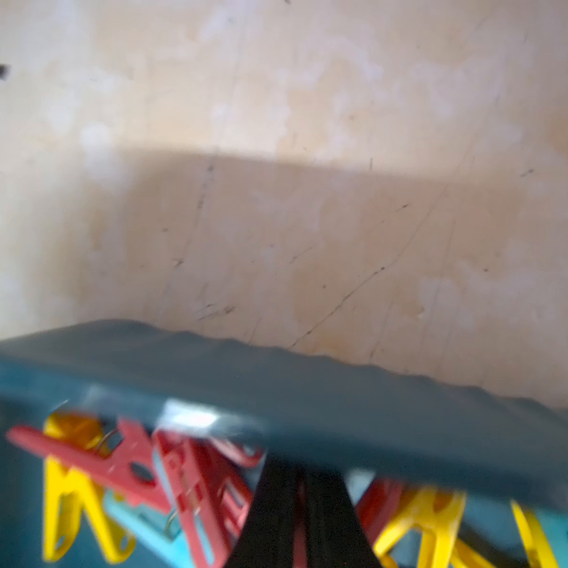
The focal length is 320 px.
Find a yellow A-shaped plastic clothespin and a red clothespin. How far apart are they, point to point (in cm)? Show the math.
Yellow A-shaped plastic clothespin: pixel (430, 510), depth ≈ 10.4 cm
Red clothespin: pixel (213, 495), depth ≈ 10.6 cm
Difference across the image ≈ 7.2 cm
Depth difference = 10.6 − 10.4 = 0.2 cm
Straight-line distance = √(difference across the image² + depth difference²) = √(7.2² + 0.2²) = 7.2 cm
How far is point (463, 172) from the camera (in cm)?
10.4
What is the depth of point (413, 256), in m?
0.108
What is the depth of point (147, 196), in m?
0.116
